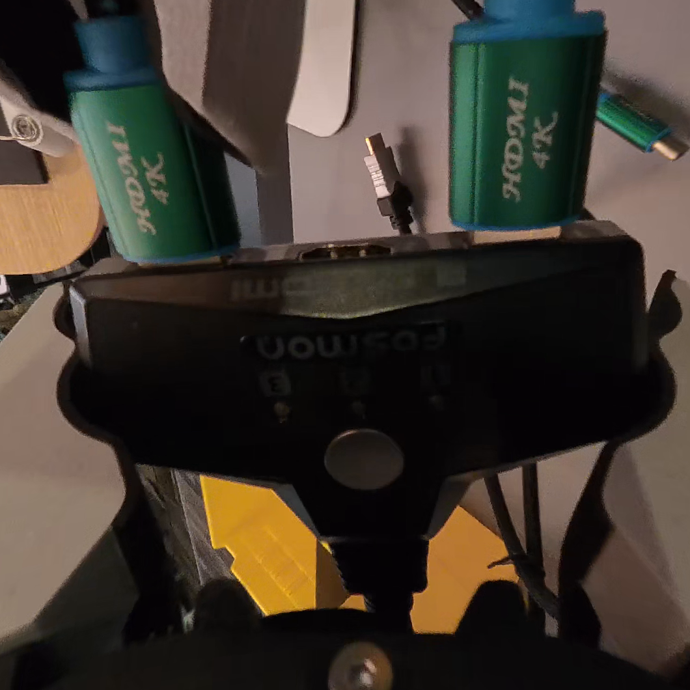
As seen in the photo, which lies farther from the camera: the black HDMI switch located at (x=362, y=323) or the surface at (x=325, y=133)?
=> The surface at (x=325, y=133)
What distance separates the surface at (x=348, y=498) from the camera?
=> 9.8cm
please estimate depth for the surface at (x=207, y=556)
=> 413.0cm
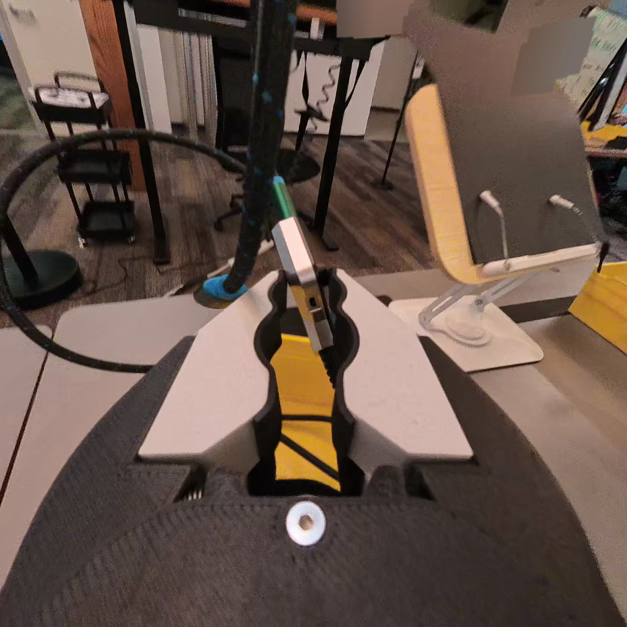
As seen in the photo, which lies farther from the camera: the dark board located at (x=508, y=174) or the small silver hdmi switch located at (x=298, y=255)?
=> The dark board
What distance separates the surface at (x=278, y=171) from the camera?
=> 176.7cm
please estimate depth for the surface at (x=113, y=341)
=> 42.4cm
